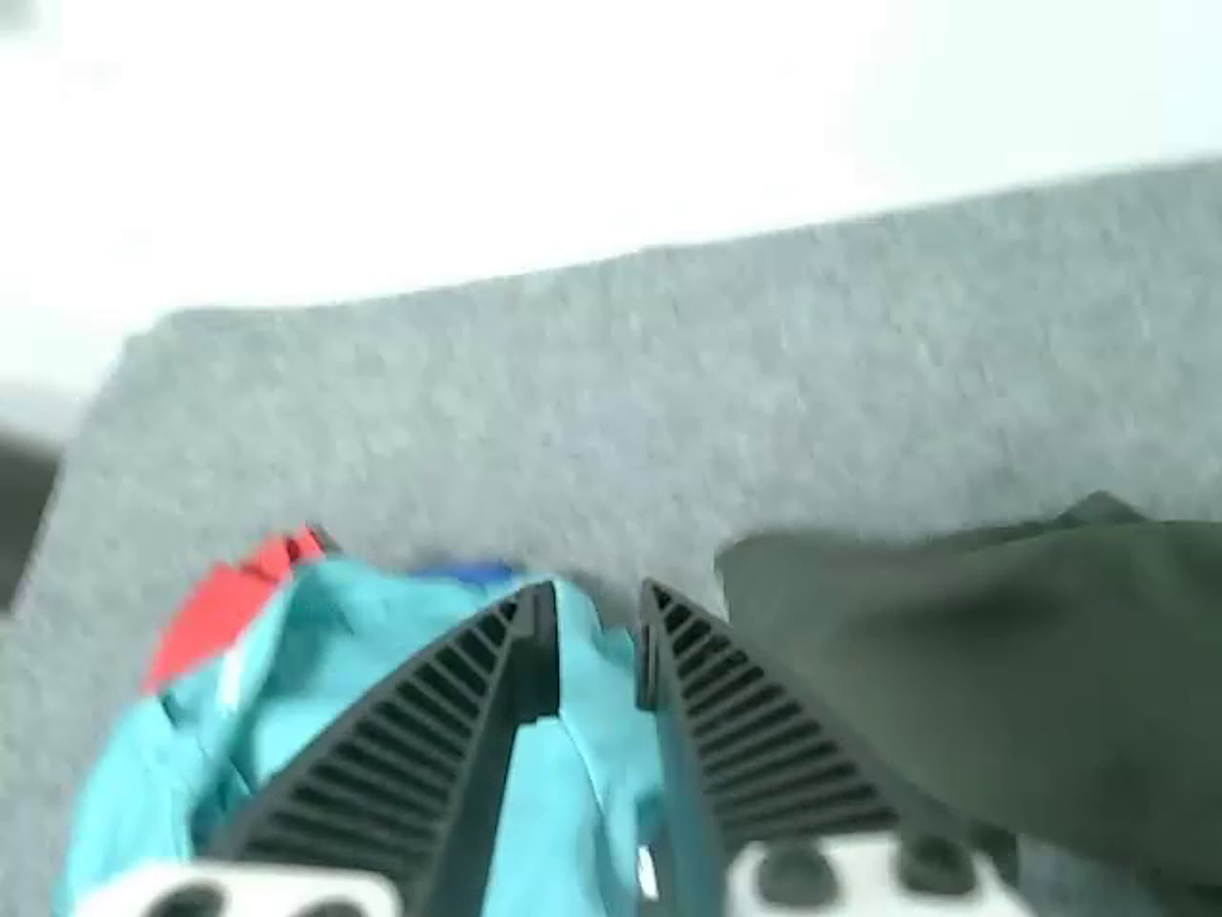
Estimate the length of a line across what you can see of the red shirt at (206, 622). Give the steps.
Physical span ≈ 11.6 cm
Edge pixels: (140, 687), (304, 527)
Span in the image = sqrt((304 - 140)^2 + (687 - 527)^2) = 229 px
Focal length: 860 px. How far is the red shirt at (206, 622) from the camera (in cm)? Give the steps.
Distance from the camera = focal length * physical span / span in the image = 860 * 11.6 / 229 = 43.6 cm
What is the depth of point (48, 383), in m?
0.702
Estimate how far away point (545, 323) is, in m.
0.505
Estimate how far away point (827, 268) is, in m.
0.470
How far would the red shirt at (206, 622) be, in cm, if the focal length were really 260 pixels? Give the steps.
Distance from the camera = focal length * physical span / span in the image = 260 * 11.6 / 229 = 13.2 cm
